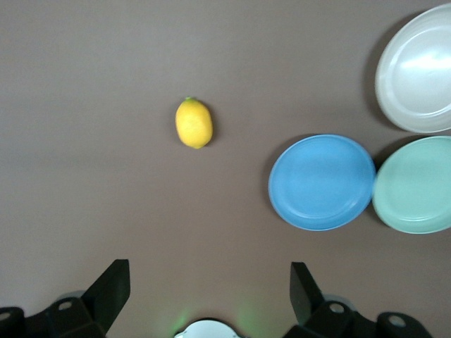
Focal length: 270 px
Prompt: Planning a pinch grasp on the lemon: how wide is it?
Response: Probably around 0.06 m.

